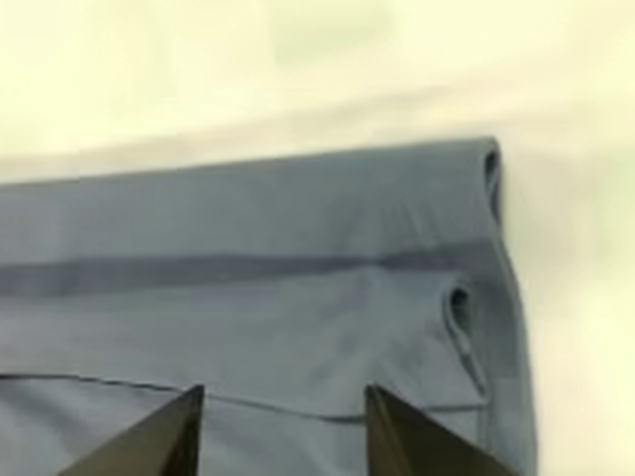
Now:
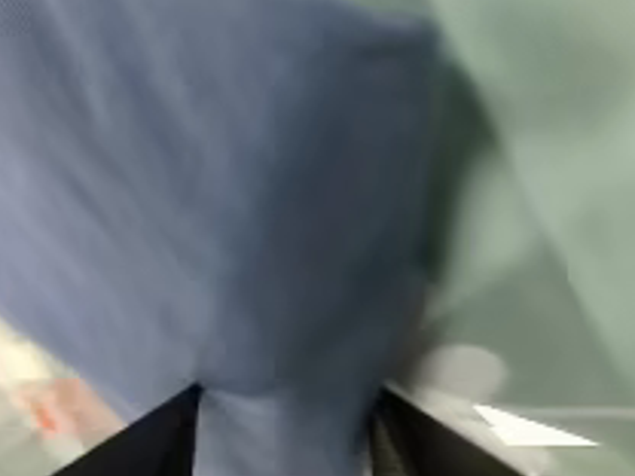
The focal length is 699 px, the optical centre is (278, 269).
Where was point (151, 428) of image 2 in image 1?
on the gripper
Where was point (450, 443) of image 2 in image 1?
on the gripper
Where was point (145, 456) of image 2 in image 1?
on the gripper
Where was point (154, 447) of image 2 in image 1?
on the gripper
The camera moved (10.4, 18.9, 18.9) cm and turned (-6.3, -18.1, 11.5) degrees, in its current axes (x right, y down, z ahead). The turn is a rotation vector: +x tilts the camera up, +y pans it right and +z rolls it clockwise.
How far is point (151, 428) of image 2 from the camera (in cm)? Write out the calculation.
In image 1: it moves with the camera, so can't triangulate
Depth by eye ≈ 15.9 cm
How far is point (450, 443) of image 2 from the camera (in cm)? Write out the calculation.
In image 1: it moves with the camera, so can't triangulate
Depth by eye ≈ 15.1 cm
